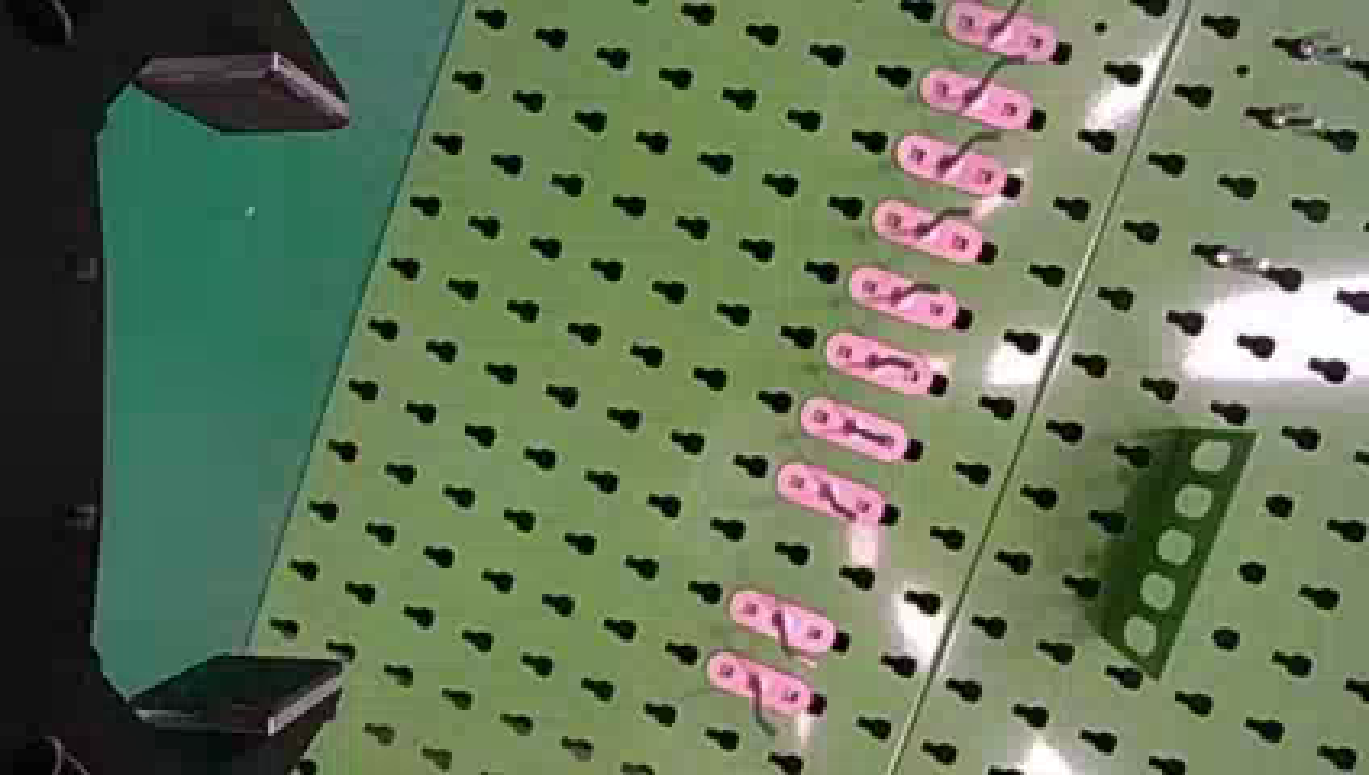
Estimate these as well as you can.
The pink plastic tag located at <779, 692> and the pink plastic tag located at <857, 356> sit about 0.241 metres from each other.
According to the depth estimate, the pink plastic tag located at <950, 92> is 0.471 metres from the camera.
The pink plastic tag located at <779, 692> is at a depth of 0.488 metres.
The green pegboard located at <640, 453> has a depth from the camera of 0.495 metres.
